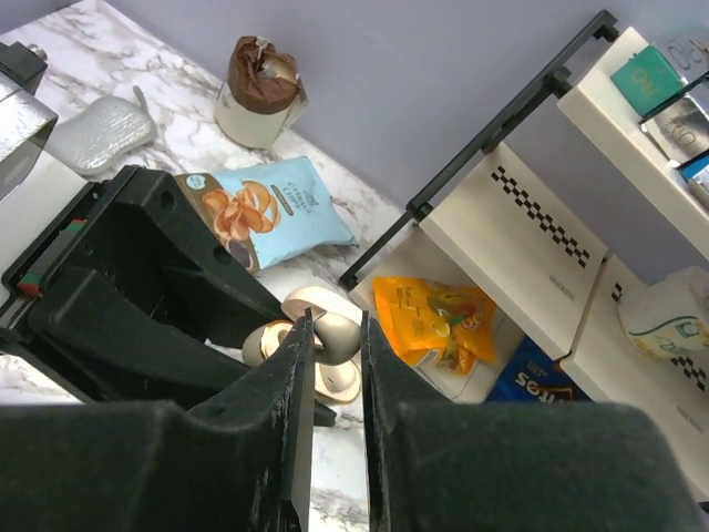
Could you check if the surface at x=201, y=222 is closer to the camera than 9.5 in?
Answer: yes
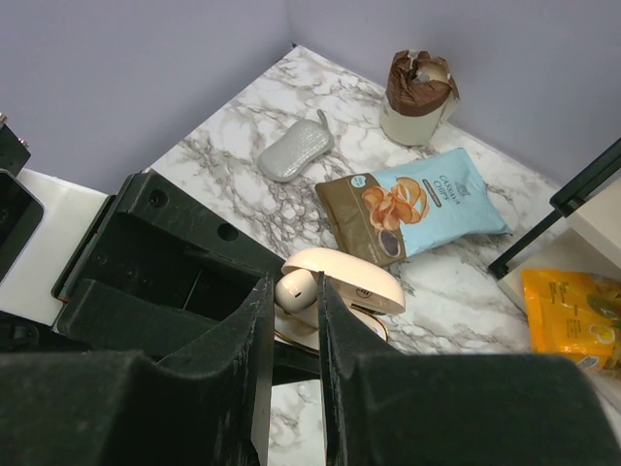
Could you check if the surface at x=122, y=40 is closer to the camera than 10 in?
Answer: no
